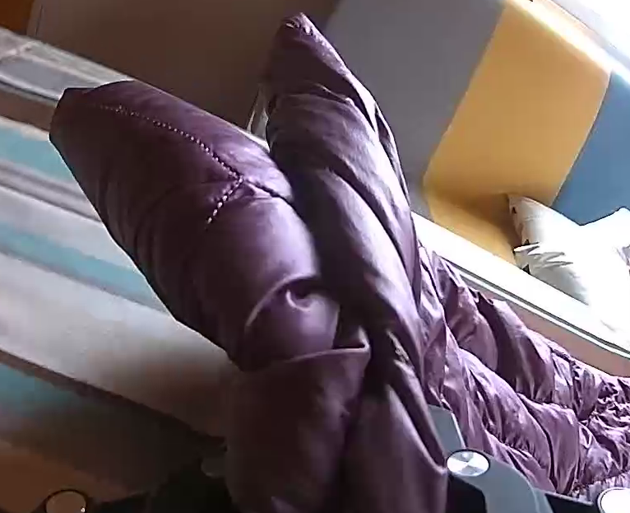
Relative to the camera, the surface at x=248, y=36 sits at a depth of 1.415 metres.
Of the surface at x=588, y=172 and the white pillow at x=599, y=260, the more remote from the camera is the surface at x=588, y=172.
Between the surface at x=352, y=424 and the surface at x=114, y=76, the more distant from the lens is the surface at x=114, y=76.
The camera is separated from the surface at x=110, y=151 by 0.105 metres.
